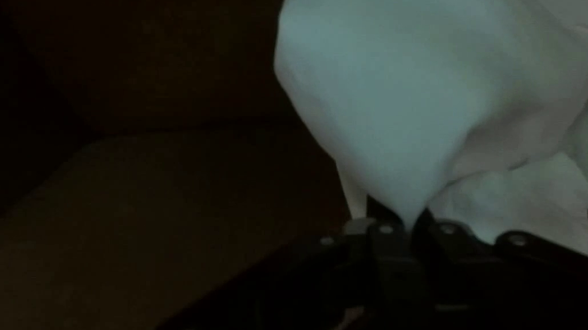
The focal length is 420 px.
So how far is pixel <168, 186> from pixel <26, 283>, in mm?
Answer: 202mm
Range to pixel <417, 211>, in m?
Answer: 0.139m
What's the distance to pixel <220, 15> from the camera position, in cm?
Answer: 50.9cm
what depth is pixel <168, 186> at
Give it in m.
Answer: 0.578m
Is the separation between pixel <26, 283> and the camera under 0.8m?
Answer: yes
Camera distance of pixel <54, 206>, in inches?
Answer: 24.5in
